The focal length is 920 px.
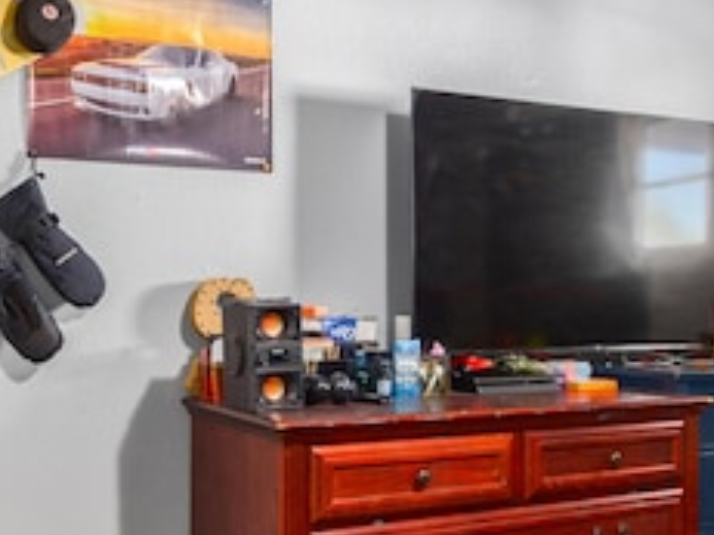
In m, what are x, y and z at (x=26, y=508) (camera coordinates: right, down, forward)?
(-0.83, 0.61, 2.27)

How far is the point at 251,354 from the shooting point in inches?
82.9

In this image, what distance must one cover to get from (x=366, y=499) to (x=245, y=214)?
37.9 inches

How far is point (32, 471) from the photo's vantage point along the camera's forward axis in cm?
228

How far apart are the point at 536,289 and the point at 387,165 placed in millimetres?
586

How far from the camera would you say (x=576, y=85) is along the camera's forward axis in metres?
3.19

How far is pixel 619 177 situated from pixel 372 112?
83 cm

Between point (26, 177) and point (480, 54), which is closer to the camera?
point (26, 177)

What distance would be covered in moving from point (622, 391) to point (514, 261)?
19.8 inches

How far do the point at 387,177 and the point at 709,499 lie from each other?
141cm

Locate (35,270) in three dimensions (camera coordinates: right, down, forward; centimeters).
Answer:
(-80, 1, 229)

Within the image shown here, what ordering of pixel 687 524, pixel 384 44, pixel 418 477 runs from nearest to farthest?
pixel 418 477
pixel 687 524
pixel 384 44

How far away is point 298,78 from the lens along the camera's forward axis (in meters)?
2.67

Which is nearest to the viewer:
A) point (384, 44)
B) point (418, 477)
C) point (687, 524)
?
point (418, 477)

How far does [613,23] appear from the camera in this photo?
3.28 metres

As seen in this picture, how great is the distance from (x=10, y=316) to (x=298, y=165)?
904 mm

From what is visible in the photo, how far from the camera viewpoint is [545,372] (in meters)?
2.52

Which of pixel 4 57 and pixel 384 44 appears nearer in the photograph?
pixel 4 57

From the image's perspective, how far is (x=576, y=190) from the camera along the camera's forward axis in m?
2.85

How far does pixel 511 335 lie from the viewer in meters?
2.74

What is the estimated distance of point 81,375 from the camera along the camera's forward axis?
7.70 ft

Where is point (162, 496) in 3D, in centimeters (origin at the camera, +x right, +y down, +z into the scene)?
(-52, 61, 242)
